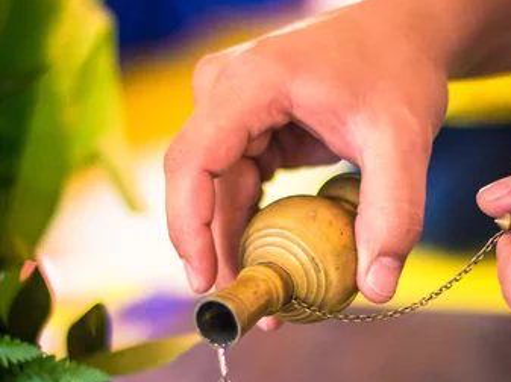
Input: Find the depth of the metal chain at x=411, y=305. I need it in centimetres.
Output: 68.5 cm
Input: Work out how far point x=220, y=138 is from the camera's viewpoint. I need it in centimetres.
Output: 68.7 cm
Input: Give an estimate of the distance between point x=220, y=138 and point x=429, y=78. I need it in centimetres.
Output: 9.5 cm
Input: How far apart, point to point, are point x=507, y=214 and the metal chain at x=411, y=305? I need it in centimetres.
Output: 6.9 cm
